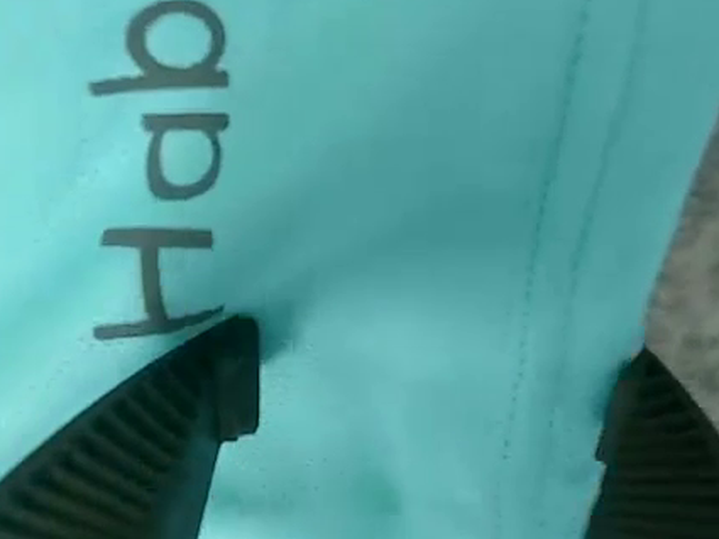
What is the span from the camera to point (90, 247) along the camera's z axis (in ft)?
0.359

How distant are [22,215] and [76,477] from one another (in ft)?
0.127

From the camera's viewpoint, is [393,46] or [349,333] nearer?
[393,46]

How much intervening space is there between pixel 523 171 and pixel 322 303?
0.036 m

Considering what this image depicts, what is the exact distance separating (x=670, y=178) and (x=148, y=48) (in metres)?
0.073

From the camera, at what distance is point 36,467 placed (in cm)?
9.1

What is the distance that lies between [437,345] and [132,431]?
0.155 ft

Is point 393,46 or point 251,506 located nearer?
point 393,46

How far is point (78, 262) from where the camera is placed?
4.35 inches

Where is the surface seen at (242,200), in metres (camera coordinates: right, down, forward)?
(-0.017, -0.010, 0.108)

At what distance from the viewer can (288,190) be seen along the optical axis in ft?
0.352

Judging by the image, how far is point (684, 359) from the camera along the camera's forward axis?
0.132 metres

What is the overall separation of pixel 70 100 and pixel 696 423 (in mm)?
94

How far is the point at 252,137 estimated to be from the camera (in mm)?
103

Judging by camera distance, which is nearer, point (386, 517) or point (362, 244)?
point (362, 244)

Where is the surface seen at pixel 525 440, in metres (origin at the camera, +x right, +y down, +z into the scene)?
(0.027, 0.027, 0.128)

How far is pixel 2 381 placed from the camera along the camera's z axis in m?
0.119

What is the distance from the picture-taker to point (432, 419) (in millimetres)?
127

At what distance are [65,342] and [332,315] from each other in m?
0.041

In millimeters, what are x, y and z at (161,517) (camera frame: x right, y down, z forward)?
(-23, 29, 90)

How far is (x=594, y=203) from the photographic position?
10.9 cm
